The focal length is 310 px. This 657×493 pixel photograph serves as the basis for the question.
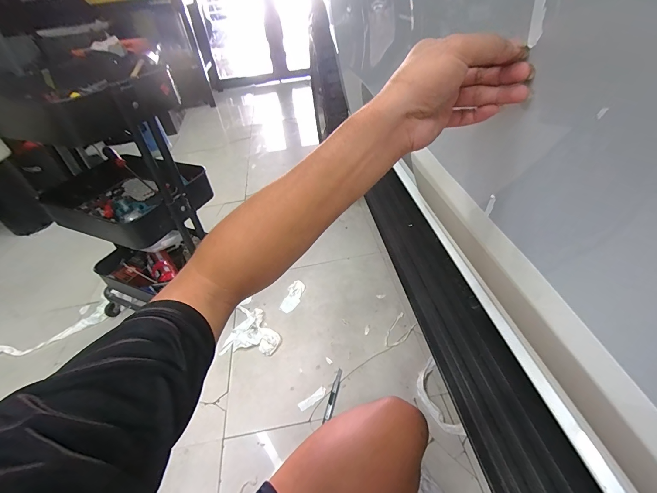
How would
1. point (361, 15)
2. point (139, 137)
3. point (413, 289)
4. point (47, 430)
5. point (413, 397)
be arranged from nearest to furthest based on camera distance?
point (47, 430)
point (413, 289)
point (139, 137)
point (413, 397)
point (361, 15)

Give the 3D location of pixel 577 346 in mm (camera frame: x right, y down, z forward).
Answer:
(218, 88, 274)

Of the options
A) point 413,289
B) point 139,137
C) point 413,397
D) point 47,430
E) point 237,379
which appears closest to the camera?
point 47,430

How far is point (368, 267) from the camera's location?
1.28 metres

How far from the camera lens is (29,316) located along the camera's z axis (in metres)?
1.35

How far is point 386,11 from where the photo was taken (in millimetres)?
1139

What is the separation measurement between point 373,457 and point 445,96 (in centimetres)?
51.4

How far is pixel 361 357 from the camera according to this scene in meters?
0.99

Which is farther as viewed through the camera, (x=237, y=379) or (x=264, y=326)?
(x=264, y=326)

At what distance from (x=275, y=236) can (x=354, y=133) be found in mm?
117

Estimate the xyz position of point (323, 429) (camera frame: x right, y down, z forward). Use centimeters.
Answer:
(-0.9, 32.4, 55.3)

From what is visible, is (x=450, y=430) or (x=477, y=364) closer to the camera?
(x=477, y=364)

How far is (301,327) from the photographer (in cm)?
109.9

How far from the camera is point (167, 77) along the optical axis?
28.92 inches

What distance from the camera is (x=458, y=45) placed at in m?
0.24

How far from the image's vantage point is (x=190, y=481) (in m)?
0.78

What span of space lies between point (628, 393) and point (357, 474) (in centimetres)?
38.3

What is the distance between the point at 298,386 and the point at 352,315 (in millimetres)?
305

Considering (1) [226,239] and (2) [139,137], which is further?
(2) [139,137]

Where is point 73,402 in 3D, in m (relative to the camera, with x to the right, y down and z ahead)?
(-0.153, 0.093, 0.187)

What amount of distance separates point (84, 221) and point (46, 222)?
1.36 metres

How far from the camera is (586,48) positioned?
1089 mm

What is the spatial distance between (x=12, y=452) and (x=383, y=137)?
30.2 centimetres
